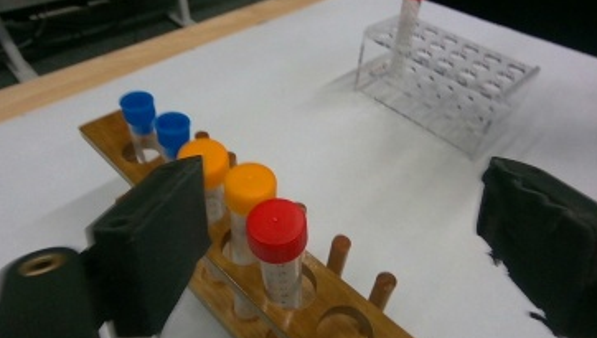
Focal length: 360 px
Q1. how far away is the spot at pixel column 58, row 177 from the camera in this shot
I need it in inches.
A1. Estimated at 12.1 in.

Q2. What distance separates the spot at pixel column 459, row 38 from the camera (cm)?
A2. I'd estimate 36.7 cm.

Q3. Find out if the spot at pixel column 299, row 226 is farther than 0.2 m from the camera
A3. nope

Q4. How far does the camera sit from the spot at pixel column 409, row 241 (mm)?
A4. Estimated at 272 mm.

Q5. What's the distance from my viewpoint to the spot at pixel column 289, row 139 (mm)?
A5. Looks like 350 mm.

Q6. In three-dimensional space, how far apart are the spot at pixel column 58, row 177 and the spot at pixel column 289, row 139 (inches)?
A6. ~7.9 in

